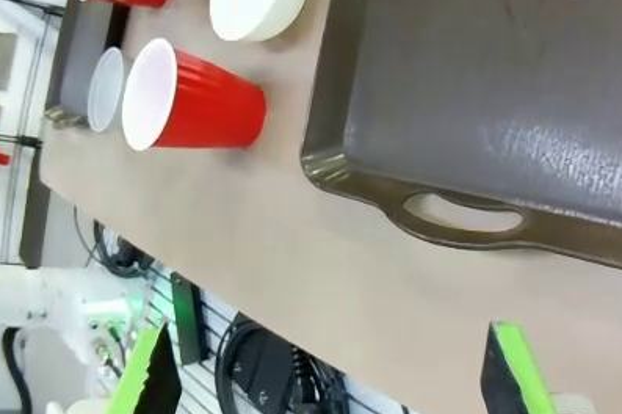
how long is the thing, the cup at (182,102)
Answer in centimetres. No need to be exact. 13
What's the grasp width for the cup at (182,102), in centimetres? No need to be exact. 8
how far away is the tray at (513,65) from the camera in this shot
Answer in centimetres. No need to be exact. 34
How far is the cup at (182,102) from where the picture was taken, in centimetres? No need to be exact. 46
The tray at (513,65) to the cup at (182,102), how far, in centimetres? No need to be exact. 26
